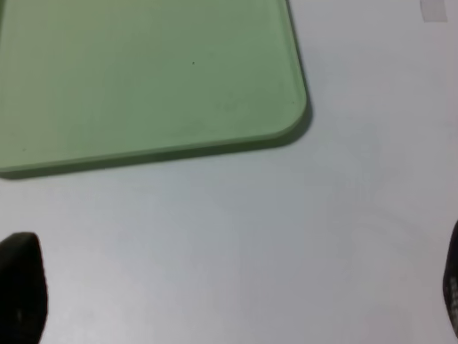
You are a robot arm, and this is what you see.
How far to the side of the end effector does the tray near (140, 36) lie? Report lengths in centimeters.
Approximately 7.1 centimeters left.
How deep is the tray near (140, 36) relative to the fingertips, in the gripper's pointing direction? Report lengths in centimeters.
It's 34.7 centimeters.
